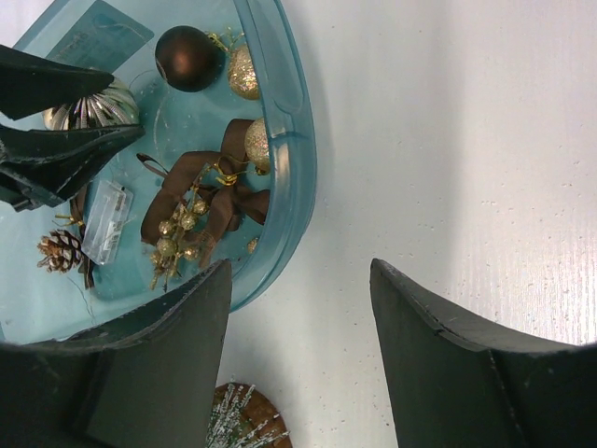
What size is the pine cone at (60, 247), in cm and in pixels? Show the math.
True size ≈ 4.3 cm
Opposite edges: (60, 230), (60, 271)
Apparent size = 271 − 230 = 41 px
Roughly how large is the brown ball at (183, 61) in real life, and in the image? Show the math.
True size ≈ 4.6 cm
Opposite edges: (166, 80), (207, 37)
Apparent size = √((207 − 166)² + (80 − 37)²) = 59 px
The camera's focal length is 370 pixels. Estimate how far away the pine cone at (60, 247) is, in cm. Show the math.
Distance from the camera = focal length × true size / apparent size = 370 × 4.3 / 41 = 38.8 cm
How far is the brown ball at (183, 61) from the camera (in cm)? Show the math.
Distance from the camera = focal length × true size / apparent size = 370 × 4.6 / 59 = 28.8 cm
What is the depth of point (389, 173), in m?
0.24
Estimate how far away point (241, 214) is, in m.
0.28
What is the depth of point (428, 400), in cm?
7.9
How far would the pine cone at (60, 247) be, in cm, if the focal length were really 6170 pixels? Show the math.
Distance from the camera = focal length × true size / apparent size = 6170 × 4.3 / 41 = 647.1 cm
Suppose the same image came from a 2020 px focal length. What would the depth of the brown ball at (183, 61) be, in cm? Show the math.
Distance from the camera = focal length × true size / apparent size = 2020 × 4.6 / 59 = 157.5 cm
